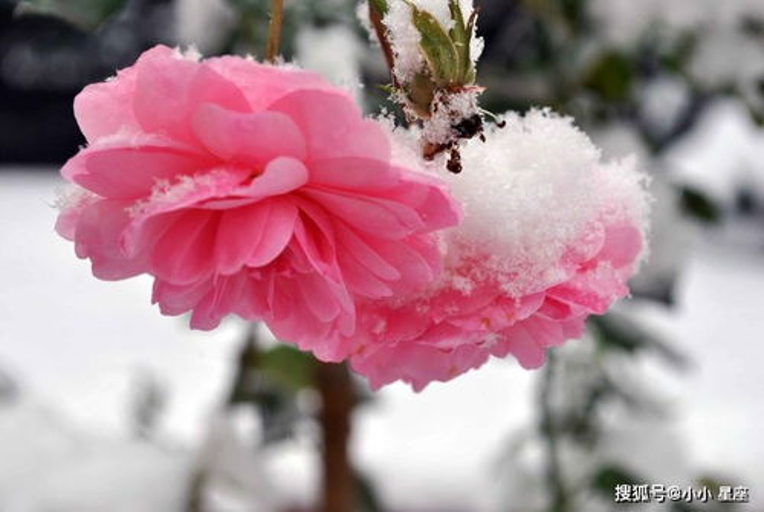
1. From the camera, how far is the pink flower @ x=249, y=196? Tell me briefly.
27.4 centimetres, roughly.
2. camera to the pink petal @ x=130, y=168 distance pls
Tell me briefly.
Depth: 28.1 centimetres.
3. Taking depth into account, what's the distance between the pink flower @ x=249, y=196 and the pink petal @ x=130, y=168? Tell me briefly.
About 2.4 centimetres apart.
